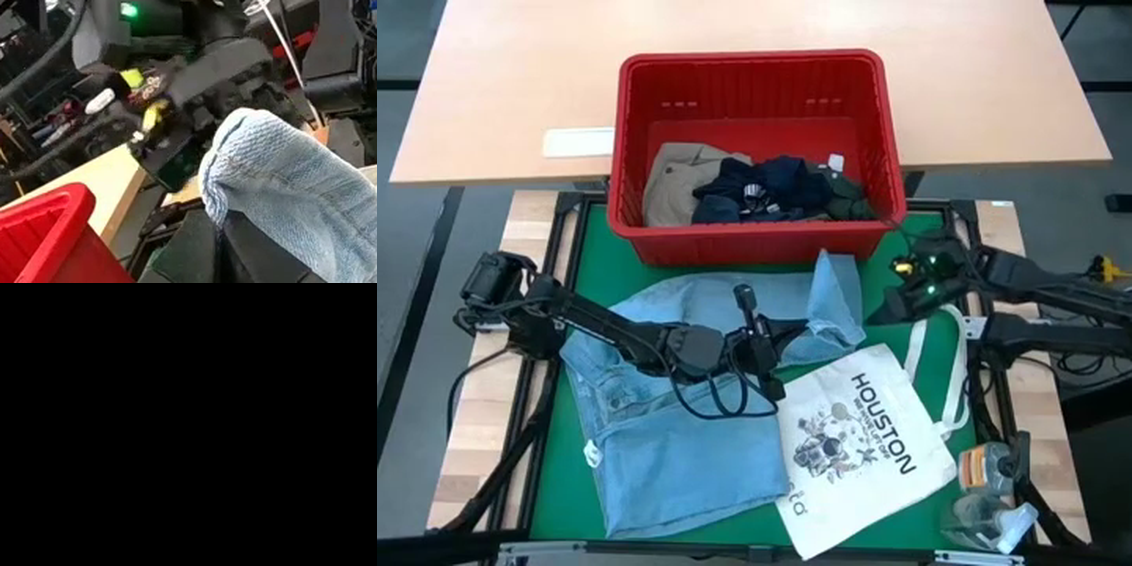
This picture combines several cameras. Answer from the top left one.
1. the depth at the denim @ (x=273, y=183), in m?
0.115 m
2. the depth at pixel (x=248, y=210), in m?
0.113 m
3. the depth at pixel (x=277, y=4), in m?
0.819 m
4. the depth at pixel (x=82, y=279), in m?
0.320 m
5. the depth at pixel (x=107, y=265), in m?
0.354 m
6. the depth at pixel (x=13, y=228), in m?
0.415 m
